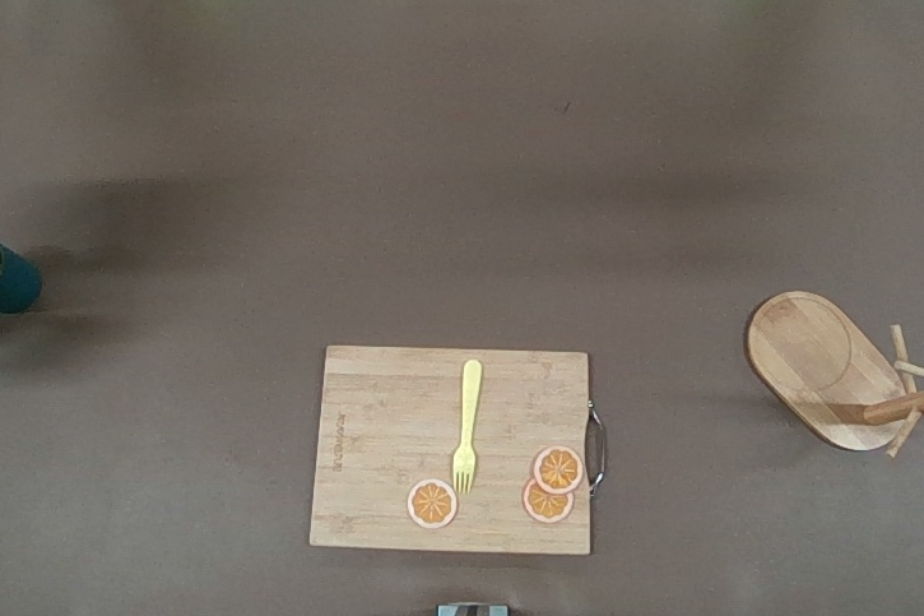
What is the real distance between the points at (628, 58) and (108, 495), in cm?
90.4
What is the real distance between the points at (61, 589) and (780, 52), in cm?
117.3
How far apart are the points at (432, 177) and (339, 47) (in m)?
0.252
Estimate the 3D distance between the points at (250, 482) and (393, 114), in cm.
52.6
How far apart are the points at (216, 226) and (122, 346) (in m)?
0.194
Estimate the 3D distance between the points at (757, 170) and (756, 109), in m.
0.095
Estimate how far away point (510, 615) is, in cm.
95.6
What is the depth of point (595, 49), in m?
1.228
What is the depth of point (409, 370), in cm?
105.2
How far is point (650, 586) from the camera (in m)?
0.976
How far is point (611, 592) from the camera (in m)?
0.973
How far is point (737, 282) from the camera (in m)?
1.098
